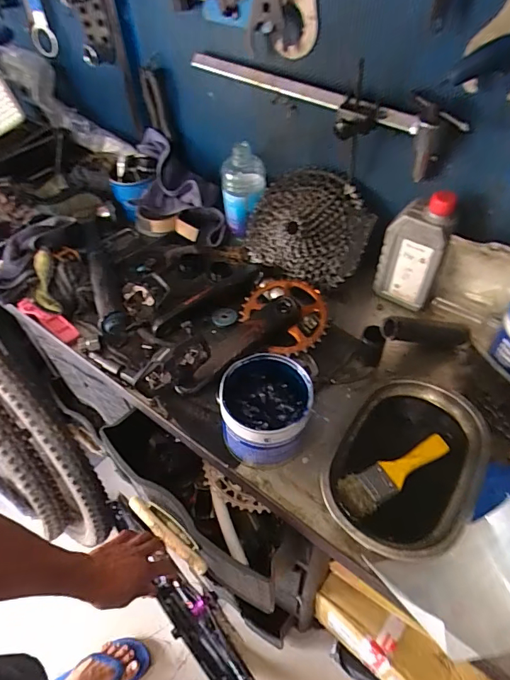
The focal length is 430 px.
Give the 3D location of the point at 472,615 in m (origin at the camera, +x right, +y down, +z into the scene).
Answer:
(0.202, 0.256, 0.399)

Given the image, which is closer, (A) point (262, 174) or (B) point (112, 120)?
(A) point (262, 174)

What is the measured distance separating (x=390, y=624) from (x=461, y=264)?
60.0 cm

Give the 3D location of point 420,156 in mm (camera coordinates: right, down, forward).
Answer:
(205, -227, 531)

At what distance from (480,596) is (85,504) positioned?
768 millimetres

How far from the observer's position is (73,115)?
889mm

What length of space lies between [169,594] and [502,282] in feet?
2.162

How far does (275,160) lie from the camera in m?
0.729

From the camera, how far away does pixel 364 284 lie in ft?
2.209

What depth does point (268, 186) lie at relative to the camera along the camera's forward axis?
69.8 cm

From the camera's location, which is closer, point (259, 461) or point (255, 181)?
point (259, 461)

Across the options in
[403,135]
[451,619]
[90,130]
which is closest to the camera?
[451,619]

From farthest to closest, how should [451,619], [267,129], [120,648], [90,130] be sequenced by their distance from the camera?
1. [120,648]
2. [90,130]
3. [267,129]
4. [451,619]

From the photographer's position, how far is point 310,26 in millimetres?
547

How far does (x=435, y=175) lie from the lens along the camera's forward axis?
1.826ft

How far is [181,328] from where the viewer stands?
0.640m

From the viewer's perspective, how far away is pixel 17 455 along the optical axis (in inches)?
35.54

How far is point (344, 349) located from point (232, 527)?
0.291 m

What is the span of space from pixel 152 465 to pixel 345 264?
1.373 ft

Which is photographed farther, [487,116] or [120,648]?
[120,648]

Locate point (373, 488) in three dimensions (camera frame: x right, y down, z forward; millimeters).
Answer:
(128, 162, 467)

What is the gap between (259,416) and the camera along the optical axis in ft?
1.694

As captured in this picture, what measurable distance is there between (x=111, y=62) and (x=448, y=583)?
944mm
